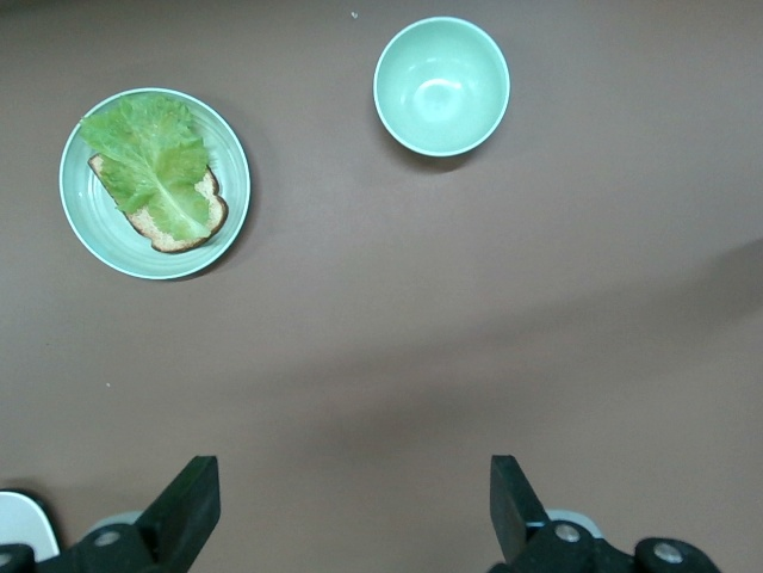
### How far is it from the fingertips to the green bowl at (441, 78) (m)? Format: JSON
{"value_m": 0.440}

